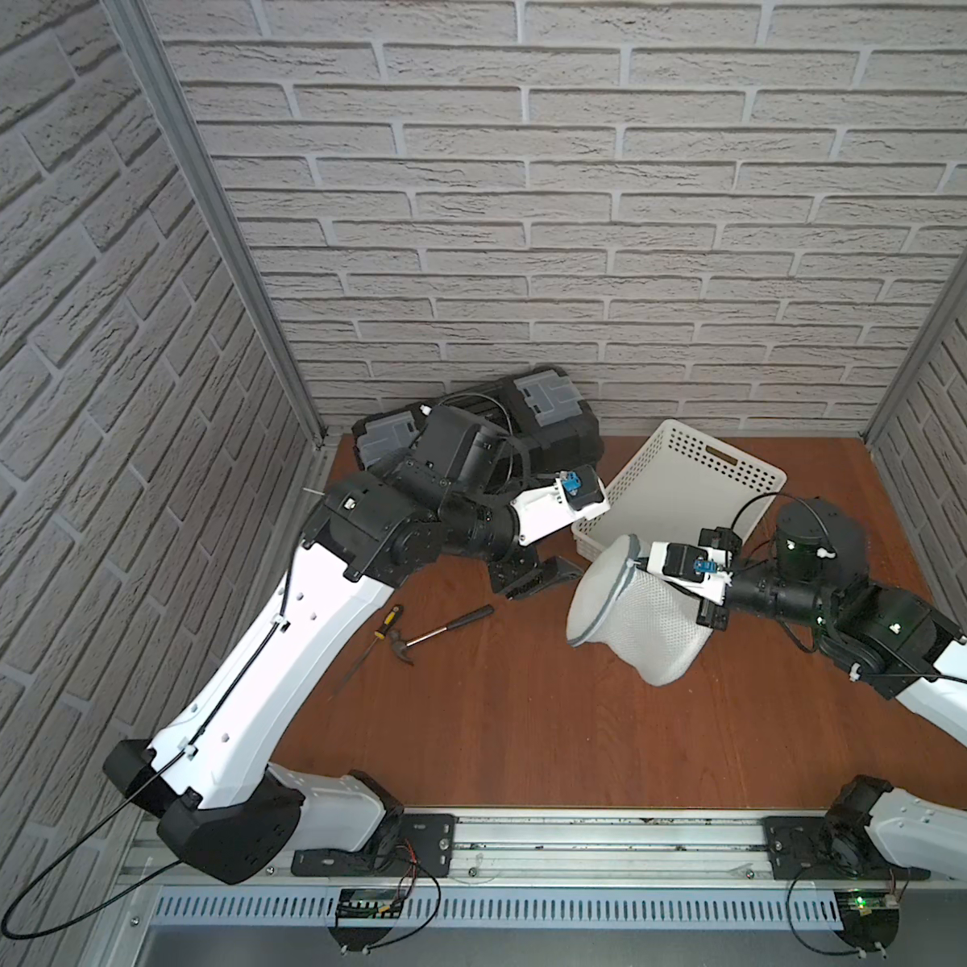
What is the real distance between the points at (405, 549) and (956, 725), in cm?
45.0
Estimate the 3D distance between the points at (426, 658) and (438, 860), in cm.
28.0
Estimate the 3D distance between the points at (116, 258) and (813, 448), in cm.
119.6
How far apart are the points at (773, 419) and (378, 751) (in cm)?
97.7
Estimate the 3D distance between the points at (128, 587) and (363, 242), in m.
0.61
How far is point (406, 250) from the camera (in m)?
0.96
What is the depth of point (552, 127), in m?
0.81
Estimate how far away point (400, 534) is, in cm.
42.2
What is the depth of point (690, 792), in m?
0.81
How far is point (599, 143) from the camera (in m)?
0.83
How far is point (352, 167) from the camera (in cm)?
85.9
